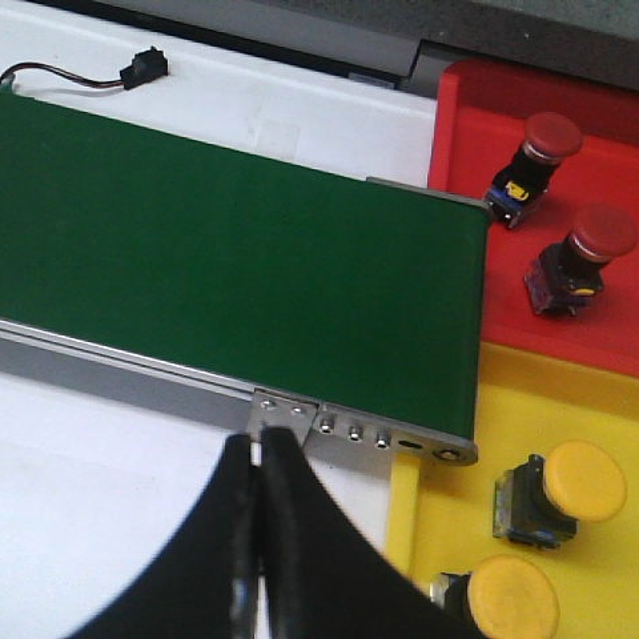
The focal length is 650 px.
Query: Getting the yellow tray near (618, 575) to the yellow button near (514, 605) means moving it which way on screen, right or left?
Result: left
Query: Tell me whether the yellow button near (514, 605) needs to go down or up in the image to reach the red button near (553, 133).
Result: up
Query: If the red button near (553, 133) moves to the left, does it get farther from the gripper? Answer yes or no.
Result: no
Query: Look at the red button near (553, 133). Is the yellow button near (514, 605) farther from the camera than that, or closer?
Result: closer
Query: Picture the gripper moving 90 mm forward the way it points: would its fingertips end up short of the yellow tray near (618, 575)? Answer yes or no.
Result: yes
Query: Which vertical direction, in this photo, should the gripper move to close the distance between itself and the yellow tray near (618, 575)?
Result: down
